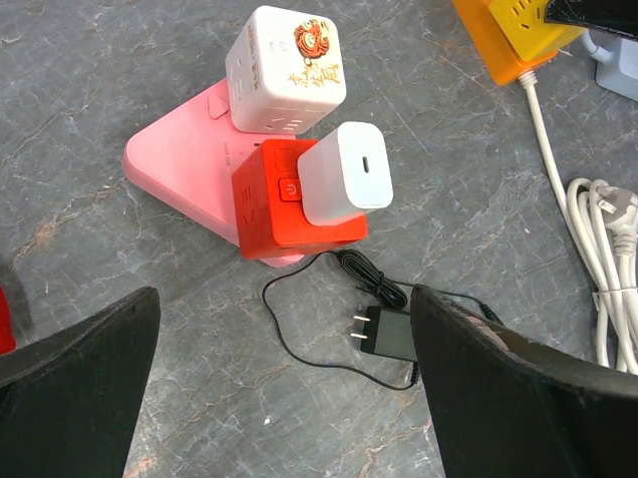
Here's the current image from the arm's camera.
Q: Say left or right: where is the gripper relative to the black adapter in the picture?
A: left
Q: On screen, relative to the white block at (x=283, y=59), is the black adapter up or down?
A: down
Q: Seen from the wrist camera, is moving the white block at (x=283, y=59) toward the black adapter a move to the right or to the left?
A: right
